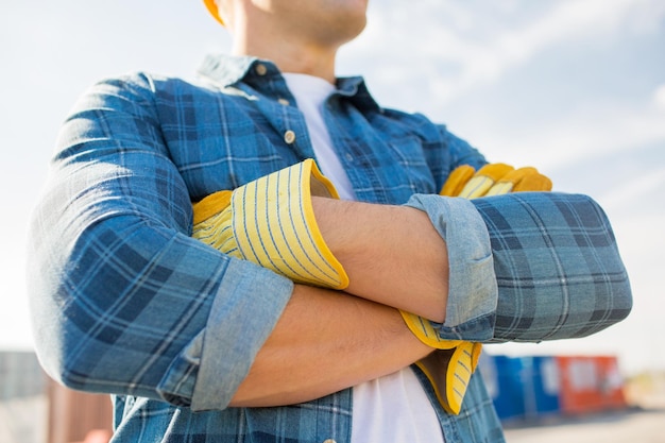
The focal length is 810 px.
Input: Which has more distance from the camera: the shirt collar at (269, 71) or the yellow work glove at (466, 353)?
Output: shirt collar
